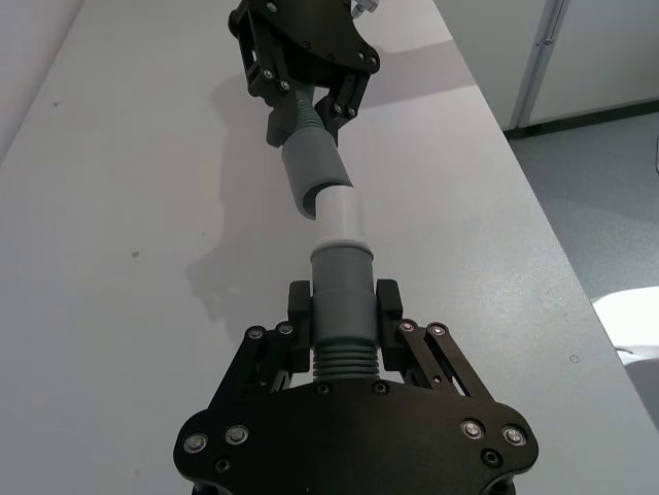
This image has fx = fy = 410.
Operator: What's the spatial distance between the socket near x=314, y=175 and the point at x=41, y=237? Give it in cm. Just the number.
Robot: 24.5
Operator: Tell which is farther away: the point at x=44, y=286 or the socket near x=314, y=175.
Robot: point at x=44, y=286
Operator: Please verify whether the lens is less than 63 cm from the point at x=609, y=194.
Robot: no
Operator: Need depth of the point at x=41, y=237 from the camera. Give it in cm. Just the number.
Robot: 30.6
